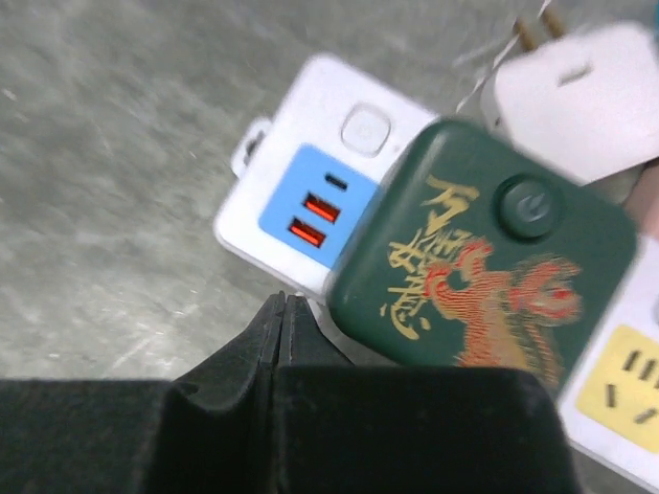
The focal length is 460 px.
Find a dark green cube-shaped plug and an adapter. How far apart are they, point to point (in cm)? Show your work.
Dark green cube-shaped plug: pixel (487, 256), depth ≈ 10.0 cm
Adapter: pixel (580, 104), depth ≈ 17.4 cm
Difference in the image plane ≈ 8.7 cm
Depth difference = 17.4 − 10.0 = 7.4 cm
Distance = √(difference in the image plane² + depth difference²) = √(8.7² + 7.4²) = 11.4 cm
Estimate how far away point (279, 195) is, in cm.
15.8
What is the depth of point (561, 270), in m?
0.100
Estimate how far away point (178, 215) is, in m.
0.189
